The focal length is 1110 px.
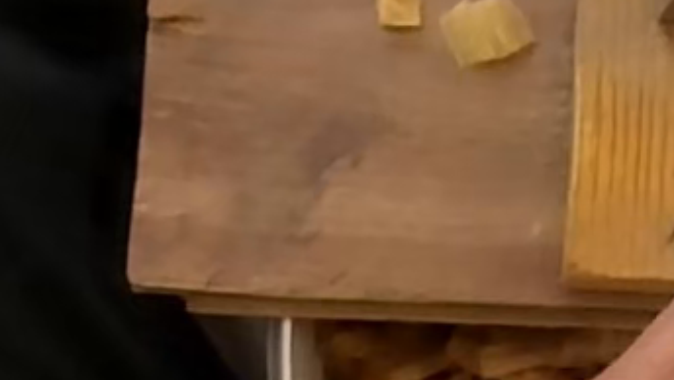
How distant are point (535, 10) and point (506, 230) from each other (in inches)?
2.98

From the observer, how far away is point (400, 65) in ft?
1.22

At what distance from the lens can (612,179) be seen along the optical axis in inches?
13.26

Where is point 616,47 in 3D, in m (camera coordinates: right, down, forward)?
(0.088, -0.045, 0.346)

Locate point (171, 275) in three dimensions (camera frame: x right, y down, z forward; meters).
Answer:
(-0.053, 0.028, 0.360)

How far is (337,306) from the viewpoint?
0.36 metres

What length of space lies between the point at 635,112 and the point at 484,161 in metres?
0.05

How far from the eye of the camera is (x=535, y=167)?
0.36 m

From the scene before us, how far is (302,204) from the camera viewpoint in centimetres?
36.4

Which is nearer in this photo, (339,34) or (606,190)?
(606,190)

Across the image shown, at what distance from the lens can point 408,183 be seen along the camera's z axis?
1.188 ft

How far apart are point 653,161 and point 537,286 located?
0.05 metres

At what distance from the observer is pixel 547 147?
36.0 cm

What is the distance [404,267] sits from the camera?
35.7cm

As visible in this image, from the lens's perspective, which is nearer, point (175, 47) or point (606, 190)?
point (606, 190)

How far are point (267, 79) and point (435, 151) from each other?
6.2 cm

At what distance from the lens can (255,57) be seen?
1.239 feet

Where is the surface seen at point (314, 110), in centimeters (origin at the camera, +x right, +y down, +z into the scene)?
(-0.7, -2.6, 37.1)

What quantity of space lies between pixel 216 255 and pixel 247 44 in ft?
0.24

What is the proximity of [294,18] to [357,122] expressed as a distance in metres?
0.04
